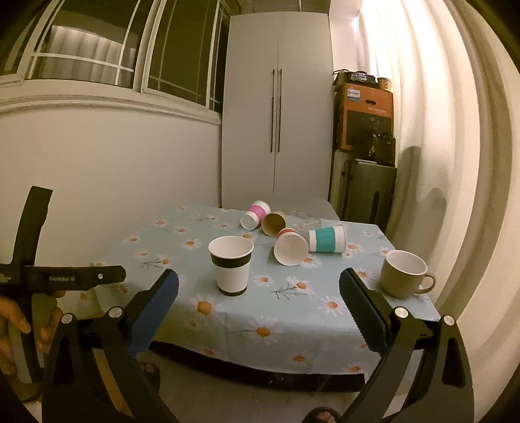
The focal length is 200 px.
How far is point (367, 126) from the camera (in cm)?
119.8
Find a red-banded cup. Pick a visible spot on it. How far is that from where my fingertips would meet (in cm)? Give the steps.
Where the fingertips would meet: pixel (259, 271), depth ≈ 12.9 cm
Red-banded cup: pixel (290, 247), depth ≈ 42.5 cm
Ahead = object depth - fingertip depth = 42.5 - 12.9 = 29.6 cm
Right of the fingertips ≈ 7.0 cm
Down from the fingertips ≈ 3.2 cm
Straight-line distance = √(ahead² + right² + down²) = √(29.6² + 7.0² + 3.2²) = 30.6 cm
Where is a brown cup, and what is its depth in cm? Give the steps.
Pixel: (274, 223)
Opposite edges: (264, 233), (281, 215)
Span in pixels = √((281 - 264)² + (233 - 215)²) = 25 px
Physical span ≈ 7.2 cm
Depth = focal length · physical span / span in pixels = 200 · 7.2 / 25 = 57.6 cm
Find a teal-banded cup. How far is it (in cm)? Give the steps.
Pixel: (327, 239)
Opposite edges: (327, 226), (328, 253)
Span in pixels = √((328 - 327)² + (253 - 226)²) = 27 px
Physical span ≈ 6.5 cm
Depth = focal length · physical span / span in pixels = 200 · 6.5 / 27 = 48.1 cm
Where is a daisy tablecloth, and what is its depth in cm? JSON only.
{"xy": [247, 312], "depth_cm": 29.7}
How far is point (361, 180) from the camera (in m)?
1.14
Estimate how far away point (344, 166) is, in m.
1.36
